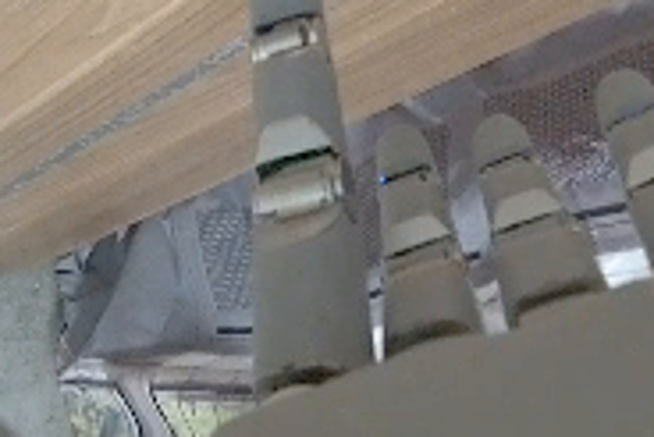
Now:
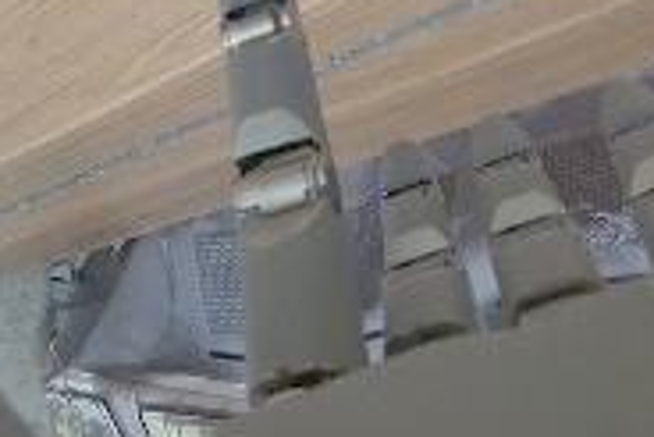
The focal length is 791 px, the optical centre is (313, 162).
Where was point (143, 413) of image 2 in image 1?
[156, 395]
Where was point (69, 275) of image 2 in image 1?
[75, 267]
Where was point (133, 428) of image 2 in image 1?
[146, 411]
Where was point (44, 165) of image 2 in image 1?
[34, 136]
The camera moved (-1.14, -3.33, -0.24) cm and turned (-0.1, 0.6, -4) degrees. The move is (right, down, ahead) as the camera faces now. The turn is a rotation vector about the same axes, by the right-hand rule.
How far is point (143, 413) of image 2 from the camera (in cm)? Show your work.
Same point in image 1: (156, 395)
Lens distortion: small, but non-square pixels can throw off triangulation
Estimated depth ≈ 88.2 cm
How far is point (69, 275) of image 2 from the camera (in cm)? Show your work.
Same point in image 1: (75, 267)
Lens distortion: small, but non-square pixels can throw off triangulation
Estimated depth ≈ 104.5 cm
